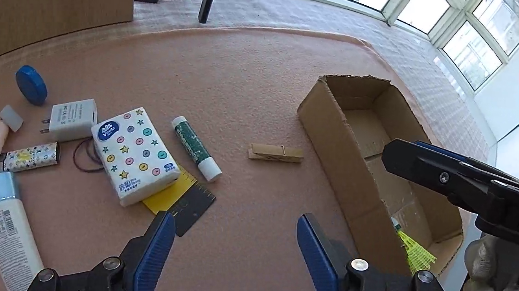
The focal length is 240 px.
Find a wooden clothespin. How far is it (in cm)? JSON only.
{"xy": [266, 152], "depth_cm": 24.2}
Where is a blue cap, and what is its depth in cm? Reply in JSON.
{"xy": [34, 97], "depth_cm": 19.1}
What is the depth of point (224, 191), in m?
0.221
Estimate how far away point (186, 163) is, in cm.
22.5
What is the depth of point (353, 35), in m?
0.519
